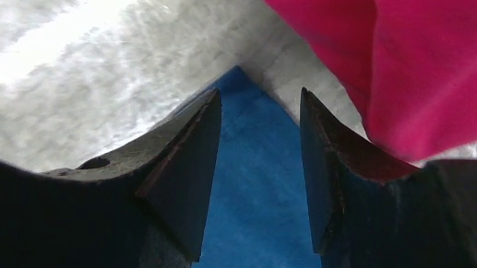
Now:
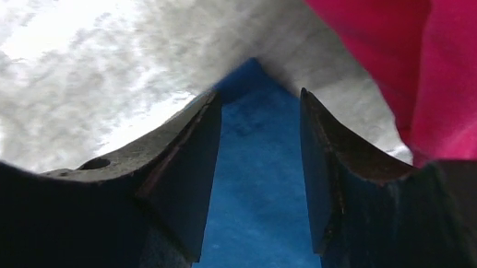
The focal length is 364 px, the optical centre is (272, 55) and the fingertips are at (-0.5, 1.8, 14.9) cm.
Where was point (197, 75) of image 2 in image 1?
[181, 85]
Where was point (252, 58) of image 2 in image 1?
[236, 66]
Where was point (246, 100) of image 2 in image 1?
[230, 107]
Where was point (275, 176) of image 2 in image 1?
[259, 180]
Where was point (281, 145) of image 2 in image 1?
[264, 150]
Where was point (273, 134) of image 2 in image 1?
[256, 138]
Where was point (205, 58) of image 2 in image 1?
[188, 69]
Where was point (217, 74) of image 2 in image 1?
[200, 83]
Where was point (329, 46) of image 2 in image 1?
[304, 56]
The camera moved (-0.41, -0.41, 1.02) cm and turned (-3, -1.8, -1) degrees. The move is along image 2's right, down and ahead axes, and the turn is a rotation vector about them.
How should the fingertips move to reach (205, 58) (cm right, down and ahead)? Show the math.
Same point in image 1: (188, 69)
Lens distortion: small
Corrected for the turn = (188, 69) rotated by (3, 1.8, 1) degrees = (200, 49)
Disparity in y = 49 − 58 = -9 px, too small to triangulate
Depth by eye ≈ 15.1 cm
Right of the camera = (x − centre x) × depth ÷ focal length = (205 − 272) × 15.1 ÷ 364 = -2.8 cm
Down from the camera = (y − centre y) × depth ÷ focal length = (58 − 55) × 15.1 ÷ 364 = 0.1 cm
Offset = (right, down, depth) − fingertips = (-2.8, 0.1, 15.1) − (-0.5, 1.8, 14.9) = (-2.3, -1.7, 0.2) cm
Between the fingers? maybe
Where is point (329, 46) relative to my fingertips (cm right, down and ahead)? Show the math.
Same point in image 1: (304, 56)
Lens distortion: small
Corrected for the turn = (304, 56) rotated by (3, 1.8, 1) degrees = (316, 38)
Disparity in x = 316 − 329 = -13 px
Pixels from centre = 316 − 272 = 44 px
Depth = (focal length × move right − pixels from centre × move ahead) ÷ disparity = (364 × (-0.41) − 44 × 1.02) ÷ (-13) = (-149.24 − 44.88) ÷ (-13) = -194.12 ÷ (-13) = 14.9 cm
Right of the camera = (x − centre x) × depth ÷ focal length = (329 − 272) × 14.9 ÷ 364 = 2.3 cm
Down from the camera = (y − centre y) × depth ÷ focal length = (46 − 55) × 14.9 ÷ 364 = -0.4 cm
Offset = (right, down, depth) − fingertips = (2.3, -0.4, 14.9) − (-0.5, 1.8, 14.9) = (2.8, -2.2, 0.0) cm
Between the fingers? no
